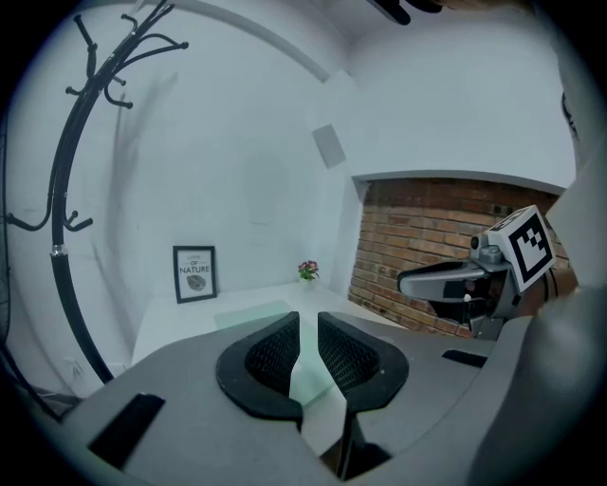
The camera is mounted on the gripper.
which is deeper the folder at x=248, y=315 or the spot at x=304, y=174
the spot at x=304, y=174
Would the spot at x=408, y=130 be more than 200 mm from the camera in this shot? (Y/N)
Y
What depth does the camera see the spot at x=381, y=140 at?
~614 mm
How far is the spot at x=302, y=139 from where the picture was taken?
~686 mm
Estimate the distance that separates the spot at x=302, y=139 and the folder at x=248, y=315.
~849 mm
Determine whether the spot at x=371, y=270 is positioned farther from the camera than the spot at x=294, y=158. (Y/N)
Y
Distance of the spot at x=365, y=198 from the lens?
~863 mm
